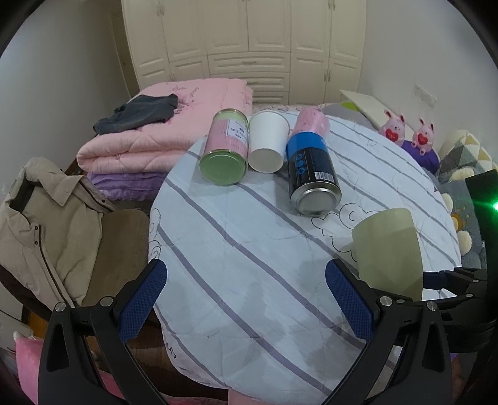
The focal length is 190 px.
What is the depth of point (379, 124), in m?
0.931
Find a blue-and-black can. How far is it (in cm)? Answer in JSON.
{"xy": [313, 184], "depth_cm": 20.4}
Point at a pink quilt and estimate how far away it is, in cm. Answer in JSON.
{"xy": [152, 146], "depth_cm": 74.7}
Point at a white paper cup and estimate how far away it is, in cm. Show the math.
Location: (268, 127)
Opposite edges: (249, 141), (286, 142)
Apparent size = √((286 − 249)² + (142 − 141)²) = 37 px
Physical size ≈ 5.6 cm
Depth = focal length × physical size / apparent size = 190 × 5.6 / 37 = 28.8 cm
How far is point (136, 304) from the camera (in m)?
0.070
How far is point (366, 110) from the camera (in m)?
1.068
